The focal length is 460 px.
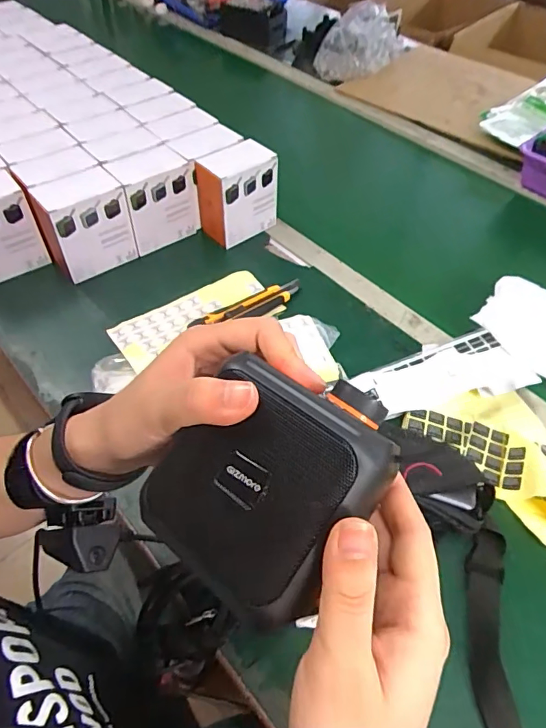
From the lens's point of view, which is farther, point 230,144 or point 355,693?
point 230,144

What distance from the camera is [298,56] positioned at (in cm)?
122.3

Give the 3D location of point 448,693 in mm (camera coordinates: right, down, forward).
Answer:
(138, 260, 367)

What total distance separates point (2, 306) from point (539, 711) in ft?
2.32

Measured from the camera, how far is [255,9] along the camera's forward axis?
1.21m

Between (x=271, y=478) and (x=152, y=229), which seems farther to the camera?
(x=152, y=229)

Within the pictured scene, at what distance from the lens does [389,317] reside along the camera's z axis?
0.62 metres

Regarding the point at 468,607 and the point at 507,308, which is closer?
the point at 468,607

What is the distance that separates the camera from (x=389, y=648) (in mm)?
167

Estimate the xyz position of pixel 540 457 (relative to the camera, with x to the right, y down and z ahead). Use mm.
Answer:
(275, 96, 478)

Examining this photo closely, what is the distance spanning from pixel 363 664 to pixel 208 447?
96mm

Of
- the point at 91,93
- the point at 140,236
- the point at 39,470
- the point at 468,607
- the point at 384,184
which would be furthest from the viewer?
the point at 384,184

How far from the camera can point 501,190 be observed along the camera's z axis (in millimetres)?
882

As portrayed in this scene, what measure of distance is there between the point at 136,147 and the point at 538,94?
89.1cm

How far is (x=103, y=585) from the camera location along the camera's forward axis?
1.930ft

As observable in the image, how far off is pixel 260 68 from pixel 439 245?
0.67 meters

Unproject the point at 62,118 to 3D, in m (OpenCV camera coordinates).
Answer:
(-0.314, -0.366, 0.694)

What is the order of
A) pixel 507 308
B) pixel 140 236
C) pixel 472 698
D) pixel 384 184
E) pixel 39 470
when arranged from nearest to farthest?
1. pixel 39 470
2. pixel 472 698
3. pixel 507 308
4. pixel 140 236
5. pixel 384 184

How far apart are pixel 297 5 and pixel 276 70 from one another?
39.9 cm

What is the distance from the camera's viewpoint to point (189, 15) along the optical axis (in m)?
1.29

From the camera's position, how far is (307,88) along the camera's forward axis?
1127 millimetres

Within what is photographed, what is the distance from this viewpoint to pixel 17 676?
268 millimetres

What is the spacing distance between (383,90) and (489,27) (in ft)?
3.27
